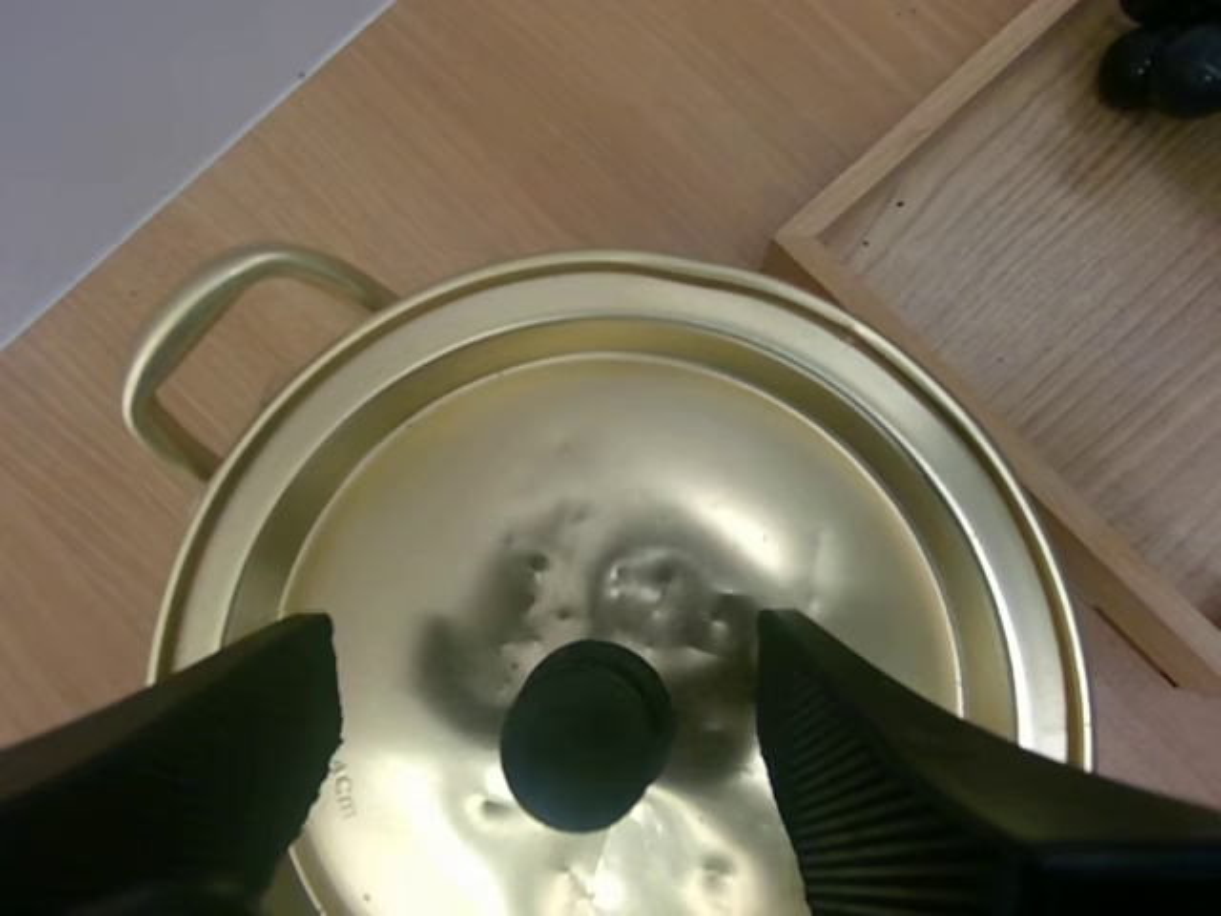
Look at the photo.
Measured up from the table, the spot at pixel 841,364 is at 0.08 m.
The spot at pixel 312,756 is 0.11 m above the table.
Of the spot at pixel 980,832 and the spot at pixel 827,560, the spot at pixel 827,560 is lower.
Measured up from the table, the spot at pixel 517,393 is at 0.07 m.
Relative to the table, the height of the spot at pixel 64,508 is 0.00 m.
